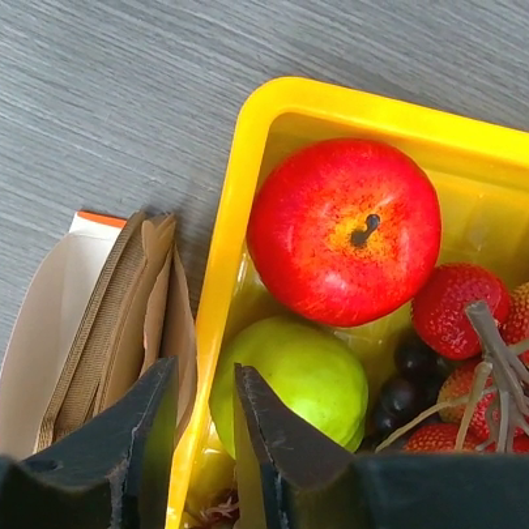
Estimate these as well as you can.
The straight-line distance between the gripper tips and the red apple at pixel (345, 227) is eight centimetres.
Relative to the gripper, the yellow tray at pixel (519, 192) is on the right.
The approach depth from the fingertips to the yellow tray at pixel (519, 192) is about twelve centimetres.
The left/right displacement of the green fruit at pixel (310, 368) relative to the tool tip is four centimetres right.
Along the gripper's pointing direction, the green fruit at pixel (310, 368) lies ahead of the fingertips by four centimetres.
